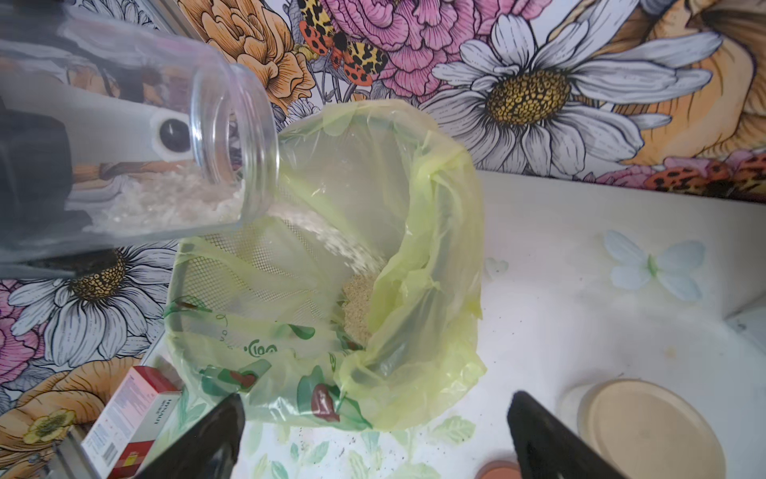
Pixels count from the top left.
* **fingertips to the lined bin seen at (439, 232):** 4 inches
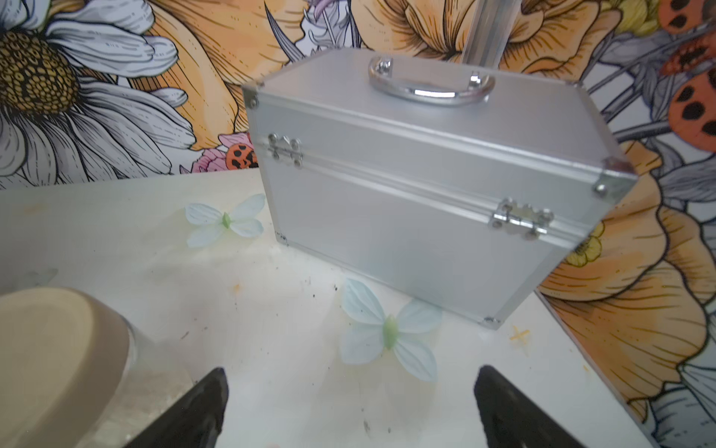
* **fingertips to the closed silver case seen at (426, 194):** 5 inches
